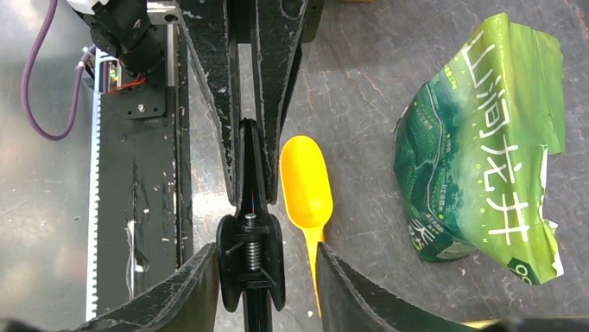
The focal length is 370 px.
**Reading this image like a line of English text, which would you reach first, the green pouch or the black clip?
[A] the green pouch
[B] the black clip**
[B]

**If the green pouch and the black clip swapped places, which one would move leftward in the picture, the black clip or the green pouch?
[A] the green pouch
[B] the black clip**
[A]

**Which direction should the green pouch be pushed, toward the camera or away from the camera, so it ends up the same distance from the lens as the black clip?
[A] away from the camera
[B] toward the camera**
[B]

